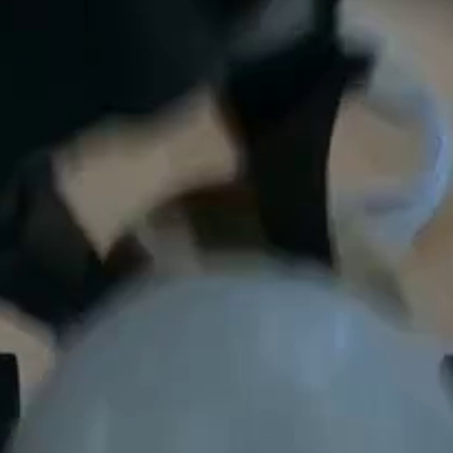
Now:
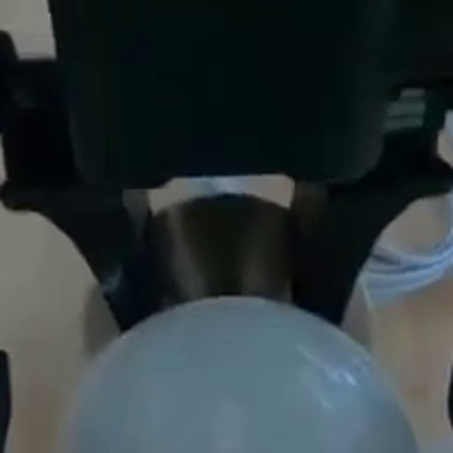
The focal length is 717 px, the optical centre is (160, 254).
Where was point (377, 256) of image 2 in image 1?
[371, 199]
